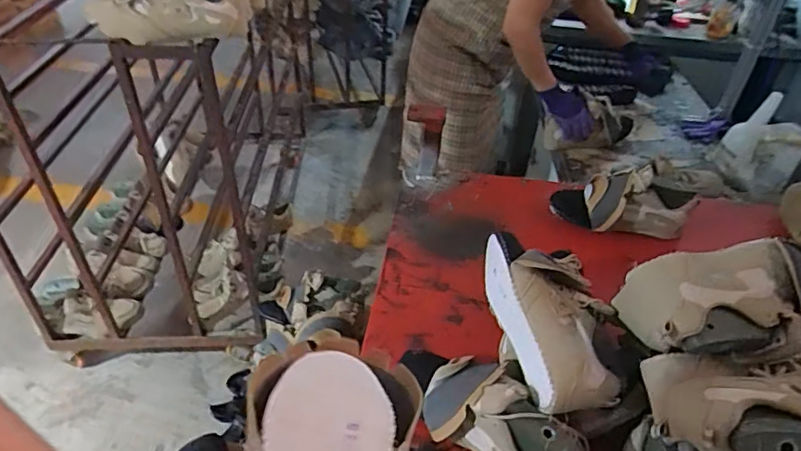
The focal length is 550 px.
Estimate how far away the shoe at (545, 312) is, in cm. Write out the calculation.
Edges: (498, 233), (583, 409)
Actual span parallel to the image plane ≈ 25.0 cm
Apparent span = √((583 − 498)² + (409 − 233)²) = 195 px
Depth = focal length × actual span ÷ apparent span = 550 × 25.0 ÷ 195 = 70.5 cm
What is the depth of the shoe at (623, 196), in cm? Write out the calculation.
Edges: (554, 192), (694, 207)
Actual span parallel to the image plane ≈ 27.1 cm
Apparent span = √((694 − 554)² + (207 − 192)²) = 141 px
Depth = focal length × actual span ÷ apparent span = 550 × 27.1 ÷ 141 = 105.7 cm
